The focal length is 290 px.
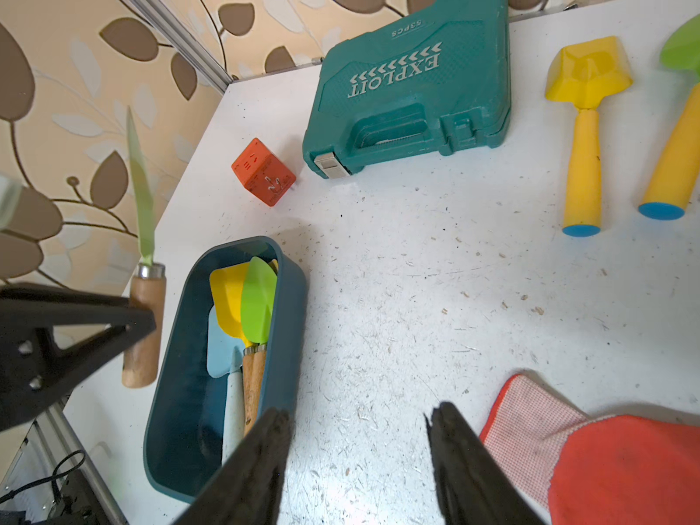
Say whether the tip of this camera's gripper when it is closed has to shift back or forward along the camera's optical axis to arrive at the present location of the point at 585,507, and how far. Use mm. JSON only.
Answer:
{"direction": "forward", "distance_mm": 92}

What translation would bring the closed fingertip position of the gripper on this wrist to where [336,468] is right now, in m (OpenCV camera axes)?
(-0.014, 0.132, 0.184)

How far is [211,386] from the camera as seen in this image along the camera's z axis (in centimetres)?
38.5

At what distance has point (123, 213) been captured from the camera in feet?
2.038

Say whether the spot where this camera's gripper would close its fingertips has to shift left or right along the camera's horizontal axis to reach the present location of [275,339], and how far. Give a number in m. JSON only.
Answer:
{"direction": "left", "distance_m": 0.074}

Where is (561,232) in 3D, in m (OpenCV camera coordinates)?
(0.184, -0.024, 0.253)

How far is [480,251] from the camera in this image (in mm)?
282

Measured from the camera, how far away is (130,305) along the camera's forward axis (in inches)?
8.84

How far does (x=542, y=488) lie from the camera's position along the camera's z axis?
0.204 m

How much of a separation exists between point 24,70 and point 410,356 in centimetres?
71.1

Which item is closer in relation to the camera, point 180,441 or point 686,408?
point 686,408

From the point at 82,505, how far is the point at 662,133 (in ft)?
2.503

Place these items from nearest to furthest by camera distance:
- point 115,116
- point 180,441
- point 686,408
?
point 686,408 → point 180,441 → point 115,116

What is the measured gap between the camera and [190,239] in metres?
0.532

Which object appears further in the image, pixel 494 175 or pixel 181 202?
pixel 181 202

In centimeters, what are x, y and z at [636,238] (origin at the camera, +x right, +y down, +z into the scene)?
(22.5, -1.8, 22.7)

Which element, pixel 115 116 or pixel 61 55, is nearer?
pixel 61 55

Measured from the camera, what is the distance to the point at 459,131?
0.291m

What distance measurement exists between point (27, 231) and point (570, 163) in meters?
0.788

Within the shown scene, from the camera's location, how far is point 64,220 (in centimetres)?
54.6

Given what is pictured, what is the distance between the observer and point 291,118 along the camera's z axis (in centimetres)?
50.8

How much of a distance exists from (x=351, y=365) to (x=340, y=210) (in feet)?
0.593

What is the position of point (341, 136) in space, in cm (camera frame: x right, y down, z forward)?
(-1.0, -14.0, 34.9)

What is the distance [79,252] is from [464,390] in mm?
713

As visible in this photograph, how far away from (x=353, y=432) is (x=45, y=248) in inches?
24.76

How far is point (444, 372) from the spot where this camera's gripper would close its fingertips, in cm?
19.1

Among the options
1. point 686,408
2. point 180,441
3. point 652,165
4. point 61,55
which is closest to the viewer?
point 686,408
